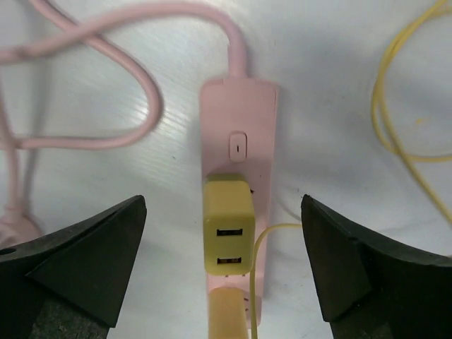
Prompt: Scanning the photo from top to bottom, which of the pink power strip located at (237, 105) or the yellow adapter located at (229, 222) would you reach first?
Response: the pink power strip

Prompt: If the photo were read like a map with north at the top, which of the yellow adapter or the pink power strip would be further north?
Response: the pink power strip

